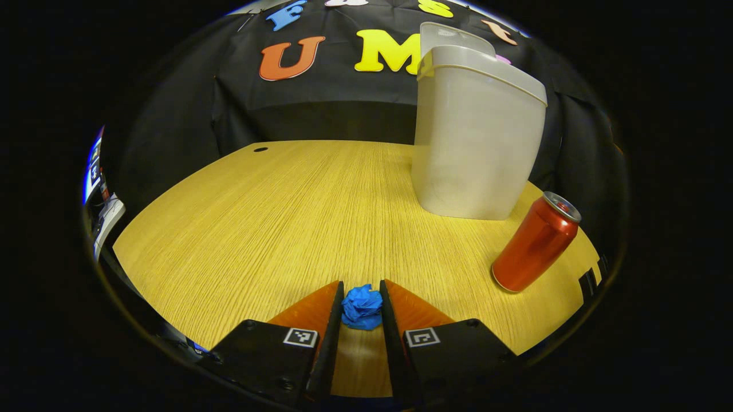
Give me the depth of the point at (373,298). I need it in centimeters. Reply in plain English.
The point at (373,298) appears at a camera distance of 11.9cm.
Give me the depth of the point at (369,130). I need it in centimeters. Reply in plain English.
The point at (369,130) appears at a camera distance of 61.6cm.
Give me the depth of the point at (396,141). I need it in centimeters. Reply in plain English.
The point at (396,141) appears at a camera distance of 63.6cm.
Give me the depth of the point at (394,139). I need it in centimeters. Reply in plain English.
The point at (394,139) appears at a camera distance of 62.9cm.
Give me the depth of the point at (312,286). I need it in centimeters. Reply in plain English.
The point at (312,286) appears at a camera distance of 15.3cm.
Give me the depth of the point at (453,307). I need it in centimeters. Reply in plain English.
The point at (453,307) appears at a camera distance of 13.5cm.
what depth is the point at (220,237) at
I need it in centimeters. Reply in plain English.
The z-distance from the camera to the point at (220,237) is 18.5cm.
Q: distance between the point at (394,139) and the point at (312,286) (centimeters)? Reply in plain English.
The point at (312,286) lies at a distance from the point at (394,139) of about 63.0cm.
